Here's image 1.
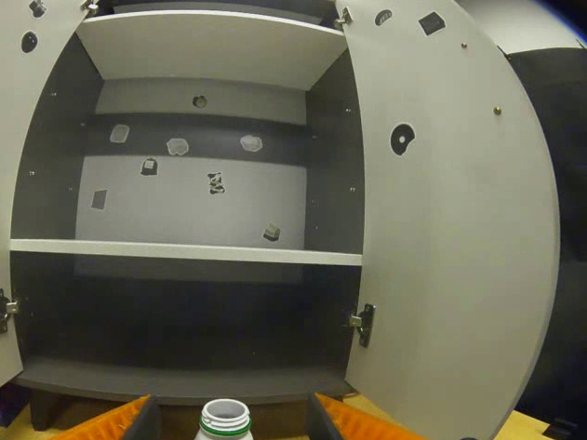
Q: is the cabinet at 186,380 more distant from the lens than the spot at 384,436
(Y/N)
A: Y.
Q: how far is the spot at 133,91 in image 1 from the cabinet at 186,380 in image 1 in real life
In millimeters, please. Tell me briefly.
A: Roughly 651 mm.
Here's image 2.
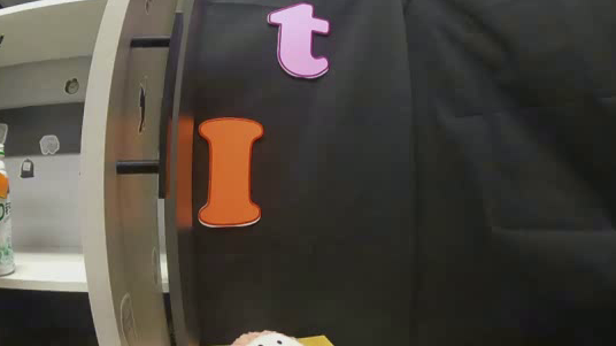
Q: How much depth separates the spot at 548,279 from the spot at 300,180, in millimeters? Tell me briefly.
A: It's 332 mm farther away.
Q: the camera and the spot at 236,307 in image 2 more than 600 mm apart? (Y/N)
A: Y.
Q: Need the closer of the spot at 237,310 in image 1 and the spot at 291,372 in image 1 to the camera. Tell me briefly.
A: The spot at 291,372 in image 1 sits closer.
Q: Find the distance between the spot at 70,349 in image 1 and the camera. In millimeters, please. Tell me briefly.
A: I'd estimate 301 mm.
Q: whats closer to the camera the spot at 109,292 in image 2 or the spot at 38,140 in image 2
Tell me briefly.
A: The nearer one is the spot at 109,292 in image 2.
